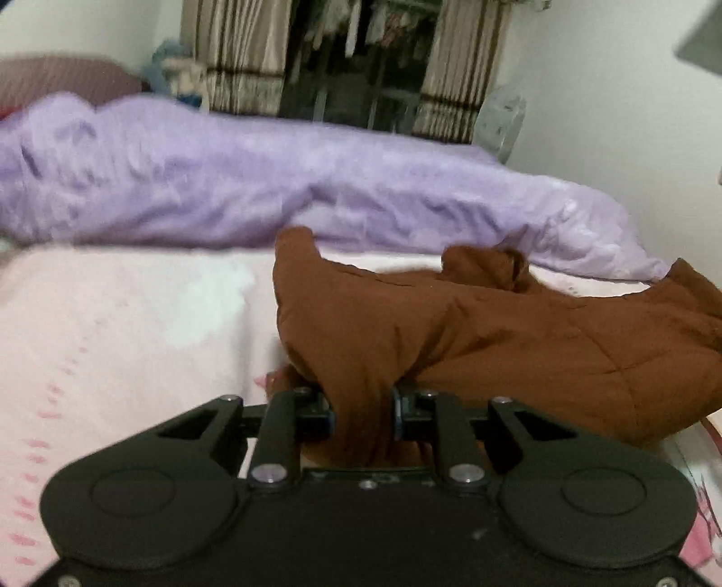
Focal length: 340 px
Q: Please determine how far apart the pink bed sheet at (x=113, y=324) and the surface at (x=317, y=11) are. Give it in cm. Format: JSON
A: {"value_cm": 304.7}
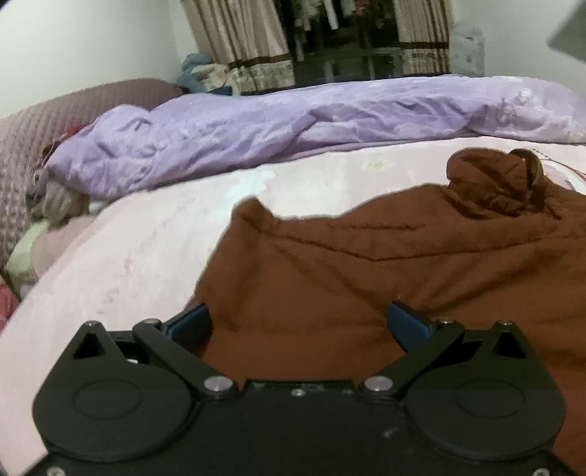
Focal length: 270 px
Q: Please determine how far apart the pink bedsheet at (x=146, y=249) and the purple quilt at (x=256, y=124) are. Give it in cm. Format: JSON
A: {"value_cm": 38.1}
